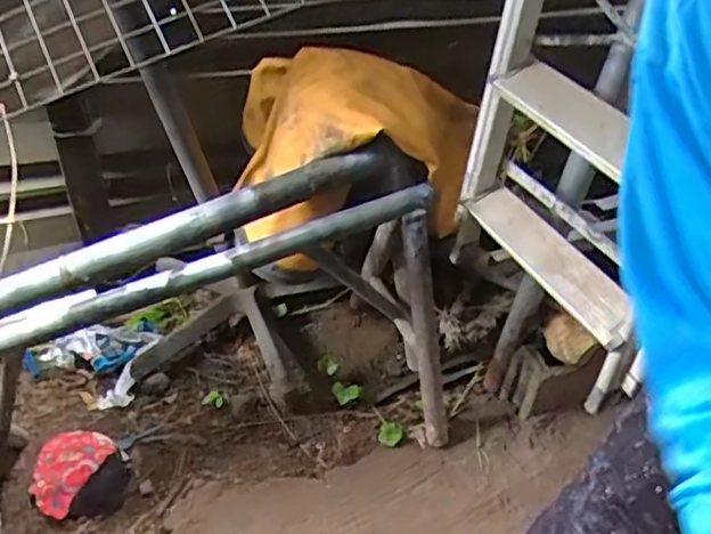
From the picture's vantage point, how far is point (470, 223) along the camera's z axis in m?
1.230

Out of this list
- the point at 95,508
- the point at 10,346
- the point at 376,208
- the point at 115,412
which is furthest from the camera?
the point at 115,412

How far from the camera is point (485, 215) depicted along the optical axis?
115.3 cm

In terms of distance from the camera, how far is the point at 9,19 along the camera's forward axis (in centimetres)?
108.5

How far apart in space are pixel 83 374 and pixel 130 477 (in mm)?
295

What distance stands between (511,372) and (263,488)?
0.561m

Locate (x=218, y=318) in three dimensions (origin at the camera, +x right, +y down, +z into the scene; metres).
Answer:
(-0.311, 0.117, 1.559)

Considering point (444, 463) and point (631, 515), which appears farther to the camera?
point (444, 463)

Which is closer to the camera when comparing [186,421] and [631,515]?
[631,515]

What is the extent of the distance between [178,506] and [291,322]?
450mm

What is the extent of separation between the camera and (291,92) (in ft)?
4.345

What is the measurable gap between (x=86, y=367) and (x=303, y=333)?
0.497m

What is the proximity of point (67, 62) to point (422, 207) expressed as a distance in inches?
24.38

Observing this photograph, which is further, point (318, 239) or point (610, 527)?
point (318, 239)

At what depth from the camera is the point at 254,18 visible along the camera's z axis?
1.158 m

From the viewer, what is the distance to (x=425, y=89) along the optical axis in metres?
1.454

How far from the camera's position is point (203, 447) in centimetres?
138.2

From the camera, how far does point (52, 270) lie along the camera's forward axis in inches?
42.10

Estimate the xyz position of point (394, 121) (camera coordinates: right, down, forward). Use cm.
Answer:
(6.9, -25.6, 121.2)

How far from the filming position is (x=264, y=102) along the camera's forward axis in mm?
1399

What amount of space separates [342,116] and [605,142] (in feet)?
1.446

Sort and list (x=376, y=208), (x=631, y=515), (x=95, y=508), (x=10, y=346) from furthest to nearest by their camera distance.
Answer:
1. (x=95, y=508)
2. (x=376, y=208)
3. (x=10, y=346)
4. (x=631, y=515)

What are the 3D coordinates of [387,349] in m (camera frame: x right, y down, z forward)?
(0.074, 0.188, 1.568)
